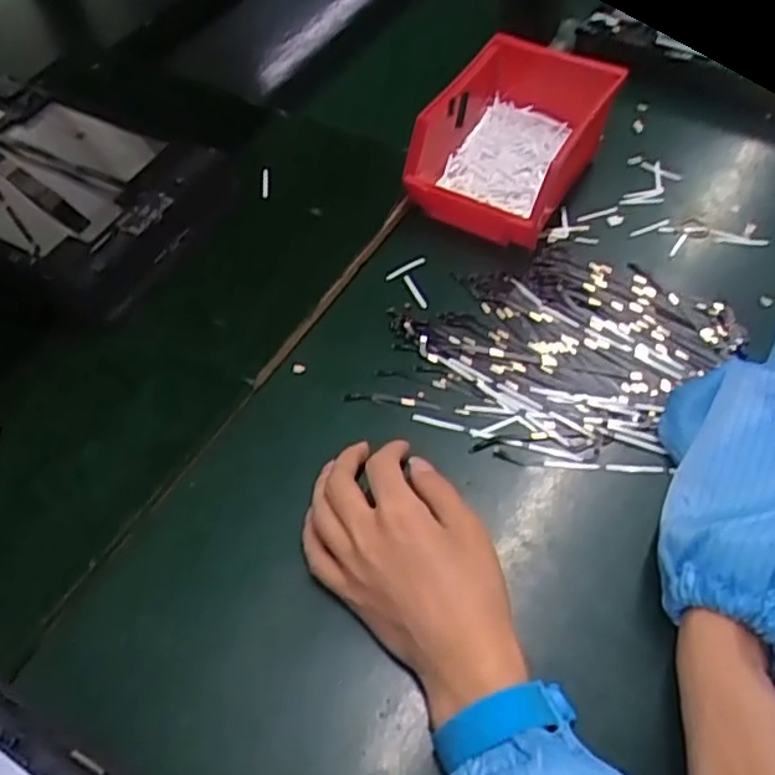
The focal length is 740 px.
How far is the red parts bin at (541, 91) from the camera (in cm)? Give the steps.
Endpoints: (546, 46), (468, 233)
Actual size ≈ 14.3 cm
Size in the image = √((546 - 468)² + (233 - 46)²) = 203 px
Depth = focal length × actual size / size in the image = 740 × 14.3 / 203 = 52.1 cm
